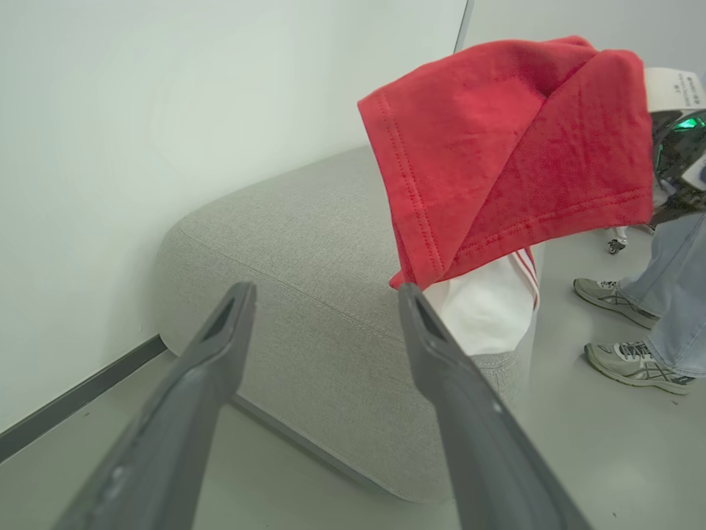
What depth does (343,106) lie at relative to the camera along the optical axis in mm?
963

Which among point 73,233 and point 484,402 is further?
point 73,233

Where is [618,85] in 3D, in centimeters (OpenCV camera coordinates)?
(14.8, -10.1, 20.9)

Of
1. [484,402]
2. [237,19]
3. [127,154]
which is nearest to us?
[484,402]

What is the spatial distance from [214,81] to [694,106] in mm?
598

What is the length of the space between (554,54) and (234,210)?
0.46 meters

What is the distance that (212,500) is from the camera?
1.605 feet

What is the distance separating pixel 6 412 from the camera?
0.45 meters

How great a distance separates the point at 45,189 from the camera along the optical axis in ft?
1.34

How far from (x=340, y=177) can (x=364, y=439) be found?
485mm

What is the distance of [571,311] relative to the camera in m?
1.15

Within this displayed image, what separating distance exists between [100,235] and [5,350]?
0.20 meters

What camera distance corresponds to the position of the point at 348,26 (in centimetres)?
84.5

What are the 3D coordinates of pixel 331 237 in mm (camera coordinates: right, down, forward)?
(-32, -39, 521)

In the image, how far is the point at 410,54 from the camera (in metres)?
1.20

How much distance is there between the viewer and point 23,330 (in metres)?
0.44

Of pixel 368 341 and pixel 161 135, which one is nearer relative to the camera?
pixel 368 341

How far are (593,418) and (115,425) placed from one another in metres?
0.95

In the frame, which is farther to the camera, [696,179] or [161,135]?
[161,135]

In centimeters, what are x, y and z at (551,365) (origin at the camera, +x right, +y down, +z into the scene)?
(49.4, 25.1, 91.0)

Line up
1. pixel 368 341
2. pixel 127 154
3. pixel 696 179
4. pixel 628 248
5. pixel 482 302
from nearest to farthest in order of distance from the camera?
pixel 696 179, pixel 482 302, pixel 368 341, pixel 127 154, pixel 628 248

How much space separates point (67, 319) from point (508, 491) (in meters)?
0.63

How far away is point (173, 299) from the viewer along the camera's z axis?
20.59 inches
